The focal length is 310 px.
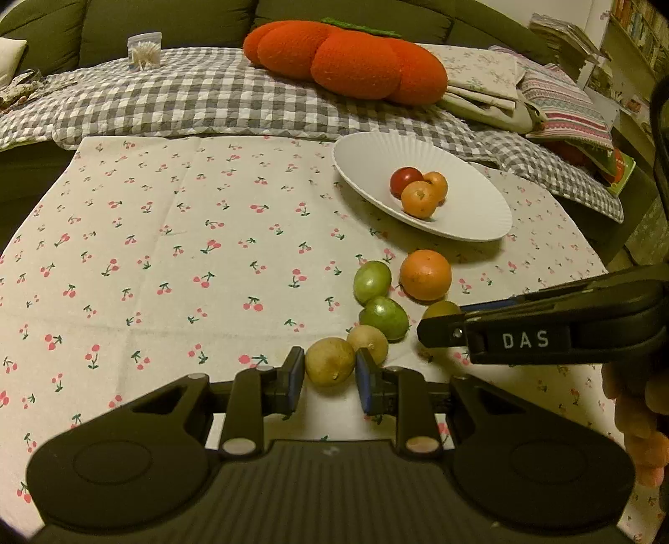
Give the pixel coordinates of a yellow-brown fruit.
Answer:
(330, 362)

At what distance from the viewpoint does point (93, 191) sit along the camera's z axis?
0.259 m

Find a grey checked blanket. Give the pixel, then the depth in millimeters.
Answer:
(208, 96), 346 millimeters

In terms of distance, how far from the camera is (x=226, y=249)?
0.240 m

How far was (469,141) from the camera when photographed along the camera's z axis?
456mm

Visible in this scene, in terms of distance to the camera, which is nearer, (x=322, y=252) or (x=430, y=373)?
(x=430, y=373)

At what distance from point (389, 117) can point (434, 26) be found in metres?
0.616

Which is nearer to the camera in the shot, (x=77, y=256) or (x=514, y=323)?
(x=514, y=323)

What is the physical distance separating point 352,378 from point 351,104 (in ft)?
1.288

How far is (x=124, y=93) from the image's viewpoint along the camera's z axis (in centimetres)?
31.4

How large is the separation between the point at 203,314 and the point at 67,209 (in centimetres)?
21.3

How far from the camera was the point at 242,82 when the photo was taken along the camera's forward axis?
367 millimetres

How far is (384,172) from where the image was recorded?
35.0cm

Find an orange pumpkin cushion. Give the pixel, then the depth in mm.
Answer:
(346, 62), 342 mm

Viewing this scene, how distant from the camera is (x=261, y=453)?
6.0 cm

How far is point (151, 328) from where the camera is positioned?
0.587 feet

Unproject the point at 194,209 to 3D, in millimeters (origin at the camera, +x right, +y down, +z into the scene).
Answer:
(-125, -66, 263)

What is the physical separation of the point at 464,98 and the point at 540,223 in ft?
1.175

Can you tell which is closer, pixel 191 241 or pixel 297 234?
pixel 191 241

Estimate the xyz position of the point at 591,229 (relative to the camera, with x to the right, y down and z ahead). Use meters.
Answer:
(0.714, -0.143, 0.620)
